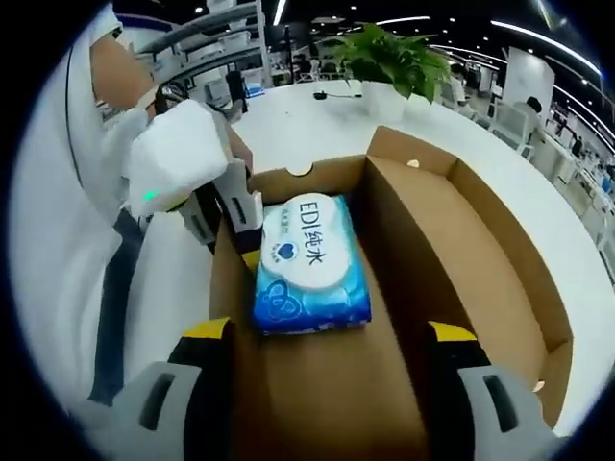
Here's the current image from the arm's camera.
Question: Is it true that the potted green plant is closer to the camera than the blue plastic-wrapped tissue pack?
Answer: no

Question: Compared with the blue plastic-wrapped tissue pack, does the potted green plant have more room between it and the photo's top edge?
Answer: no

